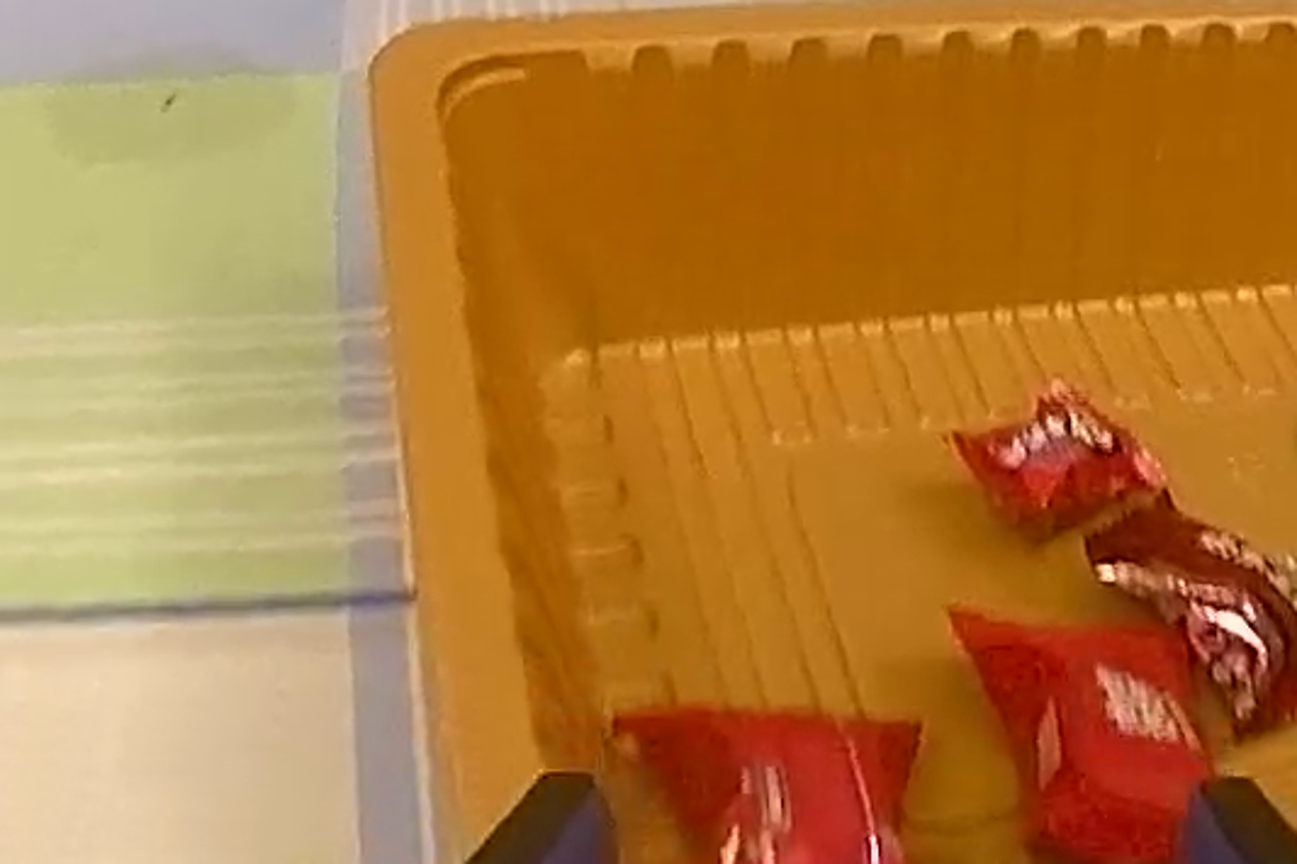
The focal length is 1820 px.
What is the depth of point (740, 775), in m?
0.27
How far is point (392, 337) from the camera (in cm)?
27.5
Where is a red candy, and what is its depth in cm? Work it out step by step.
Pixel: (1093, 716)
Edge pixels: (1021, 756), (1183, 695)
Size in pixels = √((1183 - 1021)² + (756 - 695)²) = 173 px
Real size ≈ 2.8 cm
Depth = focal length × real size / size in pixels = 1820 × 2.8 / 173 = 29.5 cm
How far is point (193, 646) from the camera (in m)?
0.30
